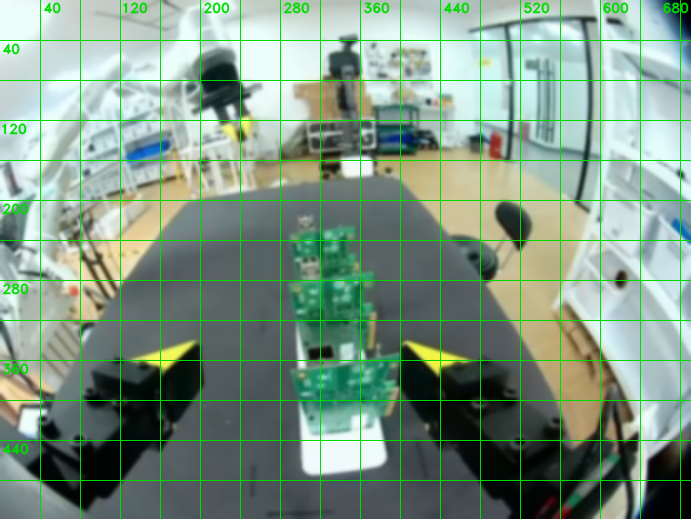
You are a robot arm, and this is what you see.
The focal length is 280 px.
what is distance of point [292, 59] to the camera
318 cm
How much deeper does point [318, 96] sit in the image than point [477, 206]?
96 cm
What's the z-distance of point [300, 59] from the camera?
320 cm
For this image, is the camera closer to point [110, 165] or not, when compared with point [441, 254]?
No
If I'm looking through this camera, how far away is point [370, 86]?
357 cm
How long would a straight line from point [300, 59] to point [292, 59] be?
12 cm
